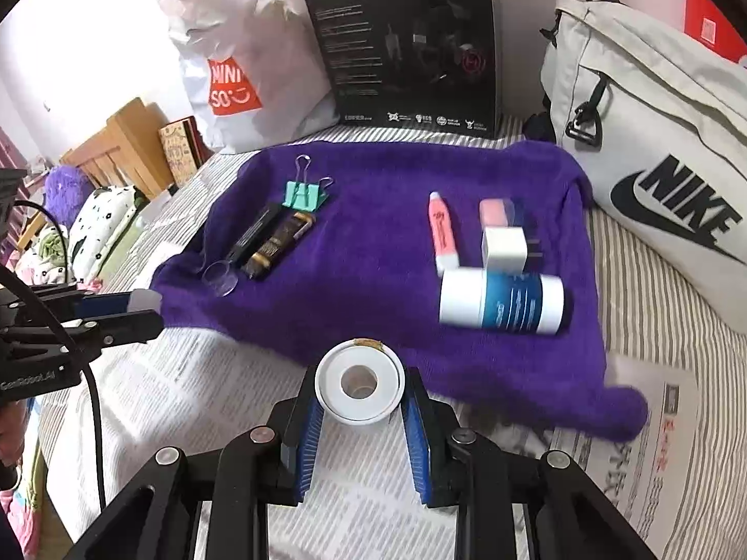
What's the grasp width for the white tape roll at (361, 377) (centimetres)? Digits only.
3.0

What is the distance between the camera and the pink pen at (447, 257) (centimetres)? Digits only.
21.8

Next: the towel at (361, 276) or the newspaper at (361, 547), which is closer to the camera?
newspaper

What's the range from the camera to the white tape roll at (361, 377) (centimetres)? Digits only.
10.4

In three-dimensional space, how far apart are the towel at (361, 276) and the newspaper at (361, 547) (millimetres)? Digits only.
187

